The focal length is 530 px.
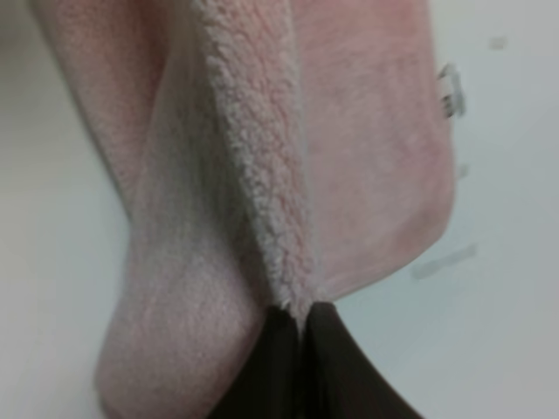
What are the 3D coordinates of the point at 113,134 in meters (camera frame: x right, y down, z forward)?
(-0.071, -0.032, 0.227)

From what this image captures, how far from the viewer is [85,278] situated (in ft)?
0.832

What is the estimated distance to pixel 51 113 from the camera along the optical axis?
0.231 meters

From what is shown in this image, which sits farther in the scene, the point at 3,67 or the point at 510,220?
the point at 510,220

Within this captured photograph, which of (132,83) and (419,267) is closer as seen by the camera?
(132,83)

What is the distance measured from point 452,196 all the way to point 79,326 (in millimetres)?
207

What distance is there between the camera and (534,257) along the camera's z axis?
13.20 inches

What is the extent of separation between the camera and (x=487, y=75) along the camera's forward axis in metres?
0.295

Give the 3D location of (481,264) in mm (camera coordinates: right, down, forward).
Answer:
(121, 33, 324)

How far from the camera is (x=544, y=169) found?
0.322 metres

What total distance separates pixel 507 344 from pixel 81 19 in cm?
30.5

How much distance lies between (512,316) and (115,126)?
0.870 ft

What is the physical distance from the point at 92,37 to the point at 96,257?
0.100 m

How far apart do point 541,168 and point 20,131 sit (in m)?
0.283

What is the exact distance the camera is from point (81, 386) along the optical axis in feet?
0.870

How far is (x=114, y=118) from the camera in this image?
8.85 inches

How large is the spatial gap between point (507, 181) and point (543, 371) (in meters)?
0.139

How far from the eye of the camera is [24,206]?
0.782 feet

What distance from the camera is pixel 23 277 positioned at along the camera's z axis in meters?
0.245

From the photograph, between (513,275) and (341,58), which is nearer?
(341,58)

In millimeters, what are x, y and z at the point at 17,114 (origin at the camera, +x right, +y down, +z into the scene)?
(-112, -41, 228)
